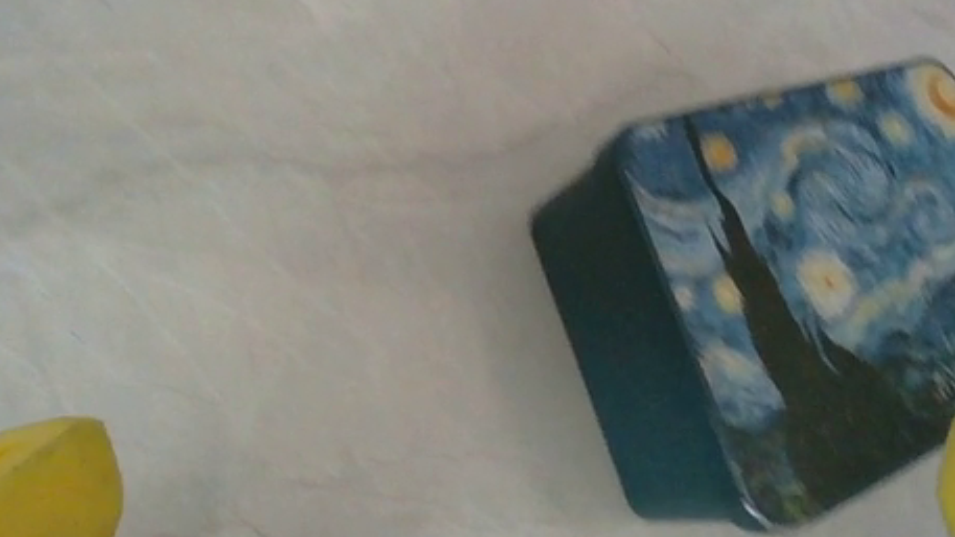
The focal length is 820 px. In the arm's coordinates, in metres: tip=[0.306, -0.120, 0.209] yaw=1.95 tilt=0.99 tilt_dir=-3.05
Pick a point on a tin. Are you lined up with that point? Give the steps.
Tin: at (816, 295)
Going straight down, the gripper lands at: (280, 530)
Gap right in the image ~ 0.149 m
Gap up in the image ~ 0.068 m
Image right, in the arm's axes = (cos(yaw), sin(yaw)) = (cos(1.95), sin(1.95)) = (-0.370, 0.929)
Image up, in the arm's axes = (-sin(yaw), cos(yaw)) = (-0.929, -0.370)
Move = gap right * image right + gap up * image up = 0.149 * (-0.370, 0.929) + 0.068 * (-0.929, -0.370) = (-0.118, 0.113) m
Target = tip + move = (0.306, -0.120) + (-0.118, 0.113) = (0.188, -0.007) m
Length of the move = sqrt((-0.118)**2 + 0.113**2) = 0.163 m
Lined up (within 0.02 m)? 0.163 >= 0.02, so no
